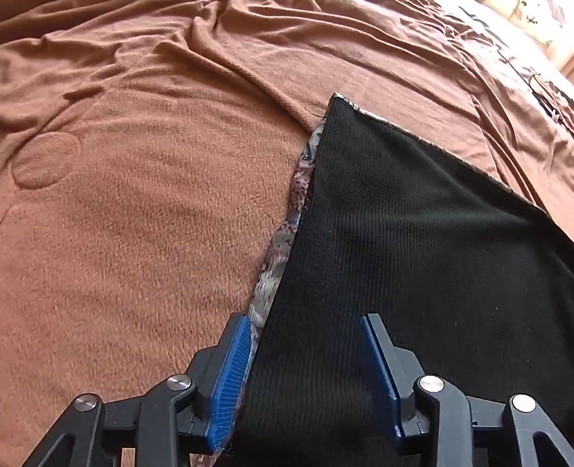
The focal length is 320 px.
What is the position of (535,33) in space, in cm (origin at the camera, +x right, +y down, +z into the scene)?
(122.6, -101.0, 100.4)

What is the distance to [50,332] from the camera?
0.408ft

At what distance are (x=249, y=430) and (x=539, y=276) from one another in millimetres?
264

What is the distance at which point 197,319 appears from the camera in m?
0.153

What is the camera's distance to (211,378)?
0.260 ft

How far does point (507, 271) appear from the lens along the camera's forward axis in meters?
0.210

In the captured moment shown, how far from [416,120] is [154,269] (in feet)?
0.958

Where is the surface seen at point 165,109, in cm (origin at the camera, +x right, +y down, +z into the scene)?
(-9.1, -9.2, 21.5)

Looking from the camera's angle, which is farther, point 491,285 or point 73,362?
point 491,285

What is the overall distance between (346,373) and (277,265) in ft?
0.222

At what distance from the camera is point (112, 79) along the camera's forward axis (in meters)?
0.216

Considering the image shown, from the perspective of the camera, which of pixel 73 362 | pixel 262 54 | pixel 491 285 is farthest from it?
pixel 262 54

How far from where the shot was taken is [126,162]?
0.600 feet

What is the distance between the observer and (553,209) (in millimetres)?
341

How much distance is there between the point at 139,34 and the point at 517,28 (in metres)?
1.559

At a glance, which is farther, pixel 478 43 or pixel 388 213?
pixel 478 43

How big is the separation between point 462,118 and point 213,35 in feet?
1.040

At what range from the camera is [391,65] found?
35.2 centimetres

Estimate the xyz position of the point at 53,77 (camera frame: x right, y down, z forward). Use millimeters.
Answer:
(-204, -134, 199)

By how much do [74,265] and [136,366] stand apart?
64 millimetres

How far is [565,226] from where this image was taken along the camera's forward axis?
332mm

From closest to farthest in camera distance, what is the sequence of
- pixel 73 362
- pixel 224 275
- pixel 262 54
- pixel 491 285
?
pixel 73 362
pixel 224 275
pixel 491 285
pixel 262 54

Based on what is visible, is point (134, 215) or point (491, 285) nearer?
point (134, 215)
